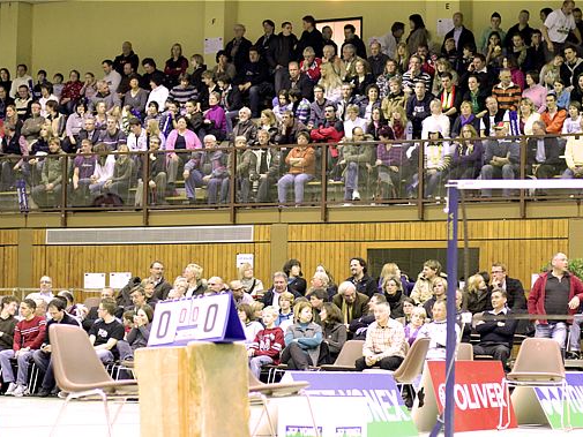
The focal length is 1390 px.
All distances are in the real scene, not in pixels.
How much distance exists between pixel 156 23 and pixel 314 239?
899 centimetres

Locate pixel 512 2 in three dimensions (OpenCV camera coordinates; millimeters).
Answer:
(3977, -3894, 25111)

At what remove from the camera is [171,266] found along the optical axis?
2261 cm

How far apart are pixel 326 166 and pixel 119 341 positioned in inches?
203

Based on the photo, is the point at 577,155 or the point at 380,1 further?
the point at 380,1

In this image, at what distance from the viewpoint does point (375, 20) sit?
26.7 meters

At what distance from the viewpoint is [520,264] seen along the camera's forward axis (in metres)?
20.3

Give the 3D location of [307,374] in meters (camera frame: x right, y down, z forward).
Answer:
(0.13, 1.22, 10.85)

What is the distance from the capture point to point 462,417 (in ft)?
39.6

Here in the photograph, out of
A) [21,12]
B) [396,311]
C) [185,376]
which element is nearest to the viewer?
[185,376]

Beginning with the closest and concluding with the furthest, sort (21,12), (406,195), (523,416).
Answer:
(523,416), (406,195), (21,12)

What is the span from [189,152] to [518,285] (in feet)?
21.2

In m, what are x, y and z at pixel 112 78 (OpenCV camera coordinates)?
(-3.29, -2.57, 25.48)

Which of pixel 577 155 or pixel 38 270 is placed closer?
pixel 577 155

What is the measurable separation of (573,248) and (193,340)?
13.0 metres

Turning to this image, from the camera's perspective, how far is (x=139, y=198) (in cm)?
2192

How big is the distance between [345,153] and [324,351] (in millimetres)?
5367

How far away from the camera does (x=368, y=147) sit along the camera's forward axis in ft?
65.6

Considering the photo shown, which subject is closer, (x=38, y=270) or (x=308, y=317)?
(x=308, y=317)

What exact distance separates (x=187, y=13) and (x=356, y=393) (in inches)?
730

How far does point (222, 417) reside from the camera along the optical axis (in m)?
7.41

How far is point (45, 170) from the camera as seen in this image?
22.4 meters

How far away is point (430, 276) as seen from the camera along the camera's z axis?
1703cm
